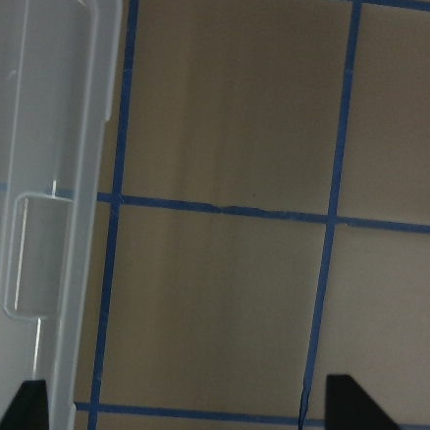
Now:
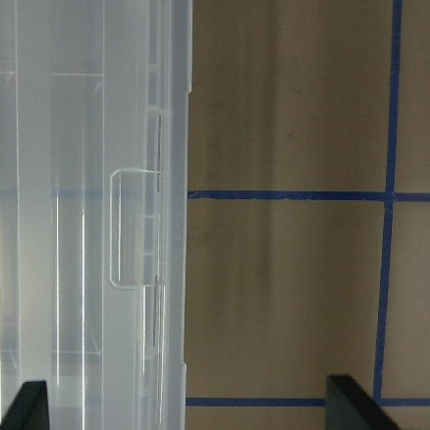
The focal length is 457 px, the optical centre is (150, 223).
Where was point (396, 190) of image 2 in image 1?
[123, 193]
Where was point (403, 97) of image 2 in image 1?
[135, 96]
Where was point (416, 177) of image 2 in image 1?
[145, 180]
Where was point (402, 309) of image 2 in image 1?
[125, 315]
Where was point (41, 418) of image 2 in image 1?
on the gripper
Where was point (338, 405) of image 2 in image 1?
on the gripper
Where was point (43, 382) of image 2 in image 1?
on the gripper
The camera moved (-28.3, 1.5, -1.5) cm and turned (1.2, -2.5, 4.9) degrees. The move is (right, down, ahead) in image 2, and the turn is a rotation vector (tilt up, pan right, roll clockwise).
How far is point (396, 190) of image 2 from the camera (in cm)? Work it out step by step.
In image 1: (123, 193)
Lens distortion: small
Without the rotation = (123, 193) rotated by (-1.2, 2.5, -4.9) degrees = (141, 204)
Shift in x = 141 − 396 = -255 px
Pixels from centre = 141 − 150 = -9 px
Depth = (focal length × move right − pixels from centre × move ahead) / shift = (457 × (-28.3) − (-9) × (-1.5)) / (-255) = (-12933.1 − 13.5) / (-255) = -12946.6 / (-255) = 50.8 cm
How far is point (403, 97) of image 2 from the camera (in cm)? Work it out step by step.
In image 1: (135, 96)
Lens distortion: small
Without the rotation = (135, 96) rotated by (-1.2, 2.5, -4.9) degrees = (145, 107)
Shift in x = 145 − 403 = -258 px
Pixels from centre = 145 − 150 = -5 px
Depth = (focal length × move right − pixels from centre × move ahead) / shift = (457 × (-28.3) − (-5) × (-1.5)) / (-258) = (-12933.1 − 7.5) / (-258) = -12940.6 / (-258) = 50.2 cm
